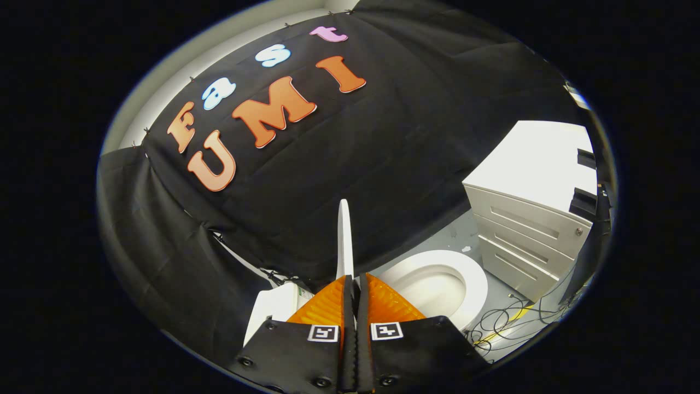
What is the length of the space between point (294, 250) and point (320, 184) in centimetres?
55.7

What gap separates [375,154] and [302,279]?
1.194m

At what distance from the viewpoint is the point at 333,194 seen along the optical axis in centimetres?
102.7

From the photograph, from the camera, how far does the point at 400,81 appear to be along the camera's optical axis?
2.768 ft

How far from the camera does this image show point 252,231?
1.036 m

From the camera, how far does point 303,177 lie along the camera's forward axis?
37.53 inches

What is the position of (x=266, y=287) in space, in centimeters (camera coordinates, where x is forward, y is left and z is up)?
(106.1, 64.7, -69.1)

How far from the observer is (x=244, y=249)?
1.060 metres

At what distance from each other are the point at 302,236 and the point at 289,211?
0.215m

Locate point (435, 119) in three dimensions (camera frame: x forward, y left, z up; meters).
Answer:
(0.959, -0.526, 0.637)

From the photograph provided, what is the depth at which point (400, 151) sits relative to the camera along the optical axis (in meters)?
1.014

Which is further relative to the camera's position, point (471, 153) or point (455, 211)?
point (455, 211)

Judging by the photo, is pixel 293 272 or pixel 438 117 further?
pixel 293 272

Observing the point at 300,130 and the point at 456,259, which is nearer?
the point at 456,259

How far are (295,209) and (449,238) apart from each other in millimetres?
1164

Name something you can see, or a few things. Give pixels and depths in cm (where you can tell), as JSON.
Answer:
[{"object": "toilet lid", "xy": [343, 241]}, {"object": "open toilet seat", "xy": [476, 284], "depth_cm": 34.8}]

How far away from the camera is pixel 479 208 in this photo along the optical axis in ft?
1.576

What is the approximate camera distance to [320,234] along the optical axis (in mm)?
1119
